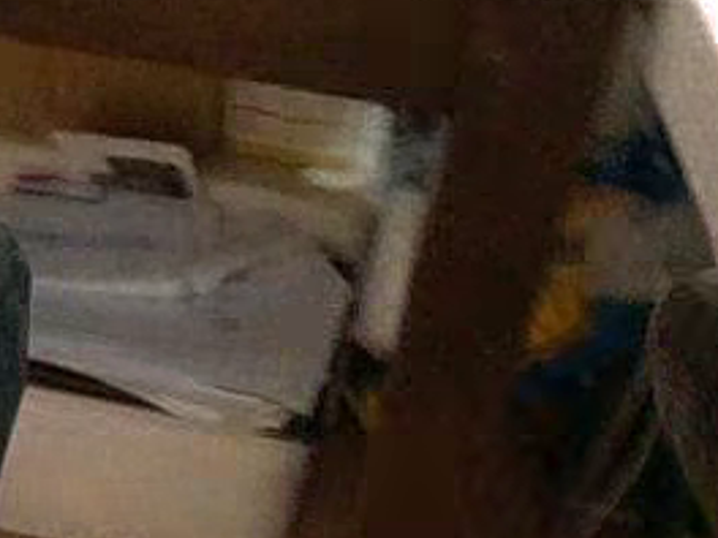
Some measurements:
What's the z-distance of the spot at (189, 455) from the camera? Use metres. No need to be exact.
0.90 m
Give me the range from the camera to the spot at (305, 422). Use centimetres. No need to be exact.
89 cm
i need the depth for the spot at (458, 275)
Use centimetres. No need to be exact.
53 cm
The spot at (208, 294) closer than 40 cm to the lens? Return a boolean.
False
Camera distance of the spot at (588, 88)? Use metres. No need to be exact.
0.45 m
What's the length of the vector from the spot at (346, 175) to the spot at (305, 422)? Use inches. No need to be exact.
11 in
